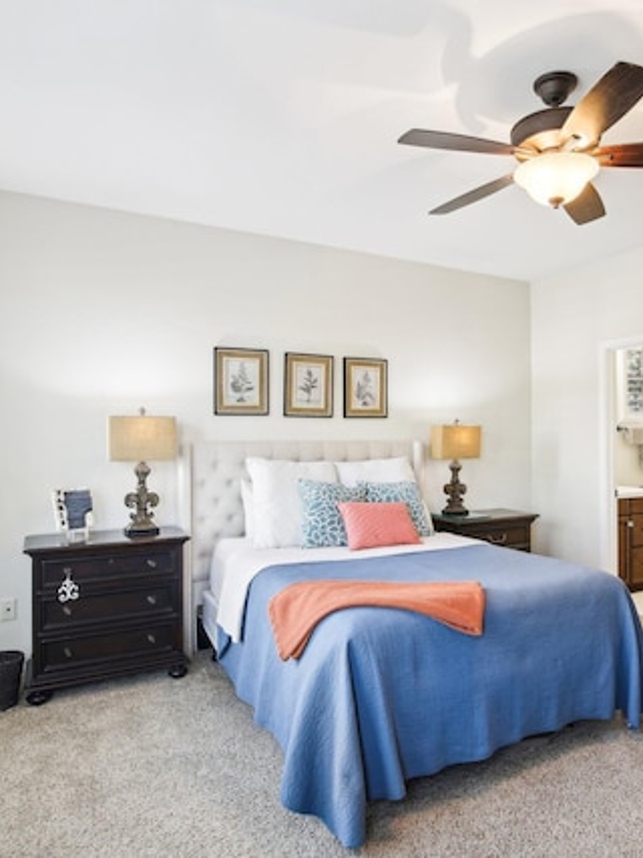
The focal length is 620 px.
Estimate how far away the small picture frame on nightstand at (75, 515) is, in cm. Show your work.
Opposite edges: (72, 489), (72, 542)
Physical size ≈ 29.4 cm
Apparent size = 542 - 489 = 53 px
Distance = focal length × physical size / apparent size = 620 × 29.4 / 53 = 343.9 cm
